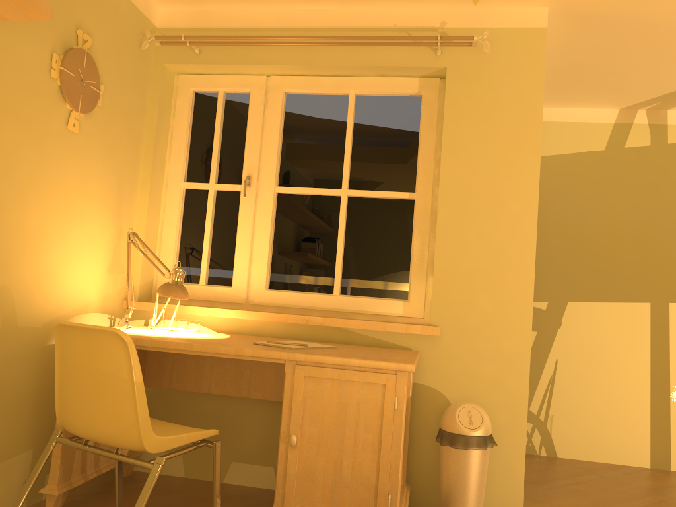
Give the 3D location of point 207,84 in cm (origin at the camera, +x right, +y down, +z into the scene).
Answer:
(-71, -92, 319)

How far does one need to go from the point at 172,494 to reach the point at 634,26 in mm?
3152

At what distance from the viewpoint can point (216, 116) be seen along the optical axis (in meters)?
3.18

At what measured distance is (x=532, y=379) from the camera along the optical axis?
3984 millimetres

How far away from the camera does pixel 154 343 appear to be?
7.29 ft

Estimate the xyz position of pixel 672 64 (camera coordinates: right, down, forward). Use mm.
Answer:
(1890, -1069, 3308)

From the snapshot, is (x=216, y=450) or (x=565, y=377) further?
(x=565, y=377)

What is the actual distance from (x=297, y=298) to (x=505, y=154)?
4.07 ft

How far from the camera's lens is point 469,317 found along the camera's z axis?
2731 mm

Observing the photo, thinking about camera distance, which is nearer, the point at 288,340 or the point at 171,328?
the point at 288,340

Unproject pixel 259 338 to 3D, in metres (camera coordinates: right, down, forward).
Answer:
(-0.36, 0.39, 2.69)

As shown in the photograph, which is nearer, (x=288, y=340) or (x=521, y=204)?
(x=288, y=340)

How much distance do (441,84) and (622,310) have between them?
2080 mm

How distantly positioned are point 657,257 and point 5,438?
3.87 metres

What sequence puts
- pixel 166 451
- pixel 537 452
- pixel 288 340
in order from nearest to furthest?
pixel 288 340
pixel 166 451
pixel 537 452

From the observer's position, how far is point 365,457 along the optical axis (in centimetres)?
208

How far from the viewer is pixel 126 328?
269cm

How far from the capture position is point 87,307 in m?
2.67

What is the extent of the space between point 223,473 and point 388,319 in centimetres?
110

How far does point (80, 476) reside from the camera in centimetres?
240

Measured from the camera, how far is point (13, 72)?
212 centimetres

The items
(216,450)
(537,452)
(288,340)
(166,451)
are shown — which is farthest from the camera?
(537,452)

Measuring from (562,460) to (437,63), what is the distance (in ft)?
8.78
